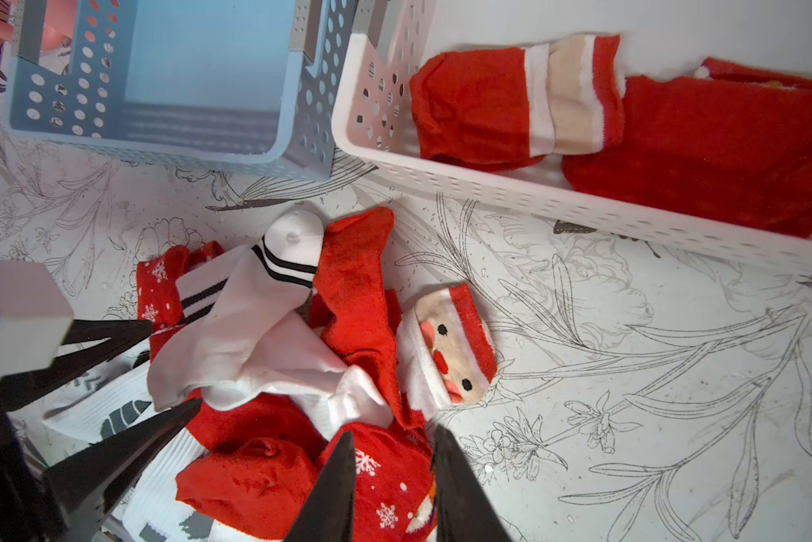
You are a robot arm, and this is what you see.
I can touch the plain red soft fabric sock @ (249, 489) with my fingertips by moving 10 cm to the left, 12 cm down and 6 cm forward.
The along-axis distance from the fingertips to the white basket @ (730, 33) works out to 18 cm.
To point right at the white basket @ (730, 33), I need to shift 21 cm to the right and 13 cm up.
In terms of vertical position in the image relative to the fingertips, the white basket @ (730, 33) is further up.
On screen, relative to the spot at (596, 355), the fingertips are lower.
